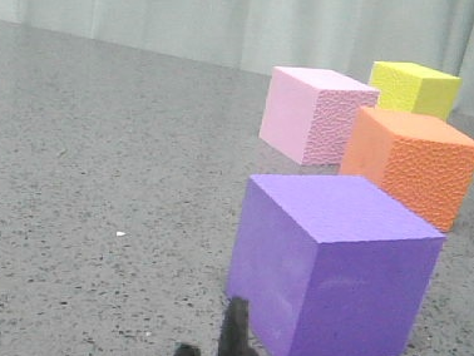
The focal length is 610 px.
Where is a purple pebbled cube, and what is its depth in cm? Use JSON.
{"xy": [331, 266], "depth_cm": 22.2}
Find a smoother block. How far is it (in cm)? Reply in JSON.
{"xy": [312, 103], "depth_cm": 44.7}
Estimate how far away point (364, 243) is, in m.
0.223
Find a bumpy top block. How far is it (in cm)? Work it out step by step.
Location: (415, 88)
Edge pixels: (370, 80), (455, 96)
Size in pixels = √((455 - 370)² + (96 - 80)²) = 86 px
Actual size ≈ 8.3 cm
Distance = focal length · actual size / size in pixels = 610 · 8.3 / 86 = 58.9 cm
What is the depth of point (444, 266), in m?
0.353
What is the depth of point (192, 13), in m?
0.721
